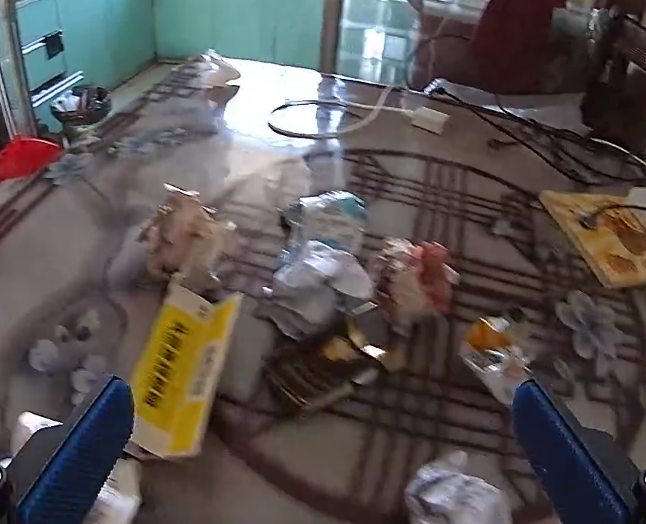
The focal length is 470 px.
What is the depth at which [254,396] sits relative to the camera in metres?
0.30

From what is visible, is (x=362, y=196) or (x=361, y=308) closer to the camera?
(x=361, y=308)

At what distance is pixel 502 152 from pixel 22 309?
0.58 meters

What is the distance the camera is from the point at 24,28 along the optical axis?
1584mm

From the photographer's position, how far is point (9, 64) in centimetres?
136.0

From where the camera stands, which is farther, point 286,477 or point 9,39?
point 9,39

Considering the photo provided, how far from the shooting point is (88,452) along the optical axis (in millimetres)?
82

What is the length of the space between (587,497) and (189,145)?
0.54 metres

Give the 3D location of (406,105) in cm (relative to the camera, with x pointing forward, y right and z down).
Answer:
(65.6, 12.3, -23.1)

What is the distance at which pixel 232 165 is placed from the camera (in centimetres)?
50.3

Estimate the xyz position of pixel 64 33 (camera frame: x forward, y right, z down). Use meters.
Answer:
(1.854, -1.277, -1.121)

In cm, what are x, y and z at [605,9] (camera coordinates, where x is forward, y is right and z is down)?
(83.8, 66.9, -59.4)

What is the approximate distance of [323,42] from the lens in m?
1.15

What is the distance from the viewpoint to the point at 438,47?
107.4cm

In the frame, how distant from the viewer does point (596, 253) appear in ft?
1.40

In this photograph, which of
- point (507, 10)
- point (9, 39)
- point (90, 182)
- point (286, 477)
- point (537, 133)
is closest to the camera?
point (286, 477)

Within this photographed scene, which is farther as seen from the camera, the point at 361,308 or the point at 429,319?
the point at 429,319

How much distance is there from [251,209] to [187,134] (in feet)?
0.58

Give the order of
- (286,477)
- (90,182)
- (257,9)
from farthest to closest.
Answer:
(257,9)
(90,182)
(286,477)

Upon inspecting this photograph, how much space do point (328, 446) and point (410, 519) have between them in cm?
6.9

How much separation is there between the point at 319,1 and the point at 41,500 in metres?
2.73

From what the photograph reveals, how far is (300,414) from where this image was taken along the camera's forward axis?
0.28 metres

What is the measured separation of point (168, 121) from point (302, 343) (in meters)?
0.41
